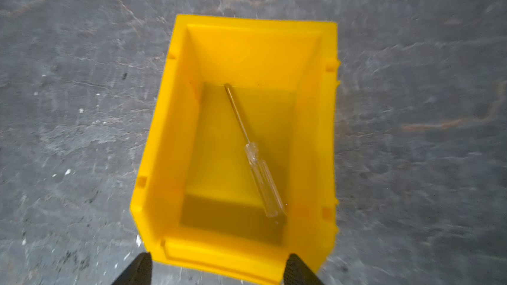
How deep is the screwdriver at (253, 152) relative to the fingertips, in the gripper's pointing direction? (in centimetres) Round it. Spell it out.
Twelve centimetres.

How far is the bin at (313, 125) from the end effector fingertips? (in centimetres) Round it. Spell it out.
Ten centimetres.

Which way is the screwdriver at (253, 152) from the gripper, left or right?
Right.

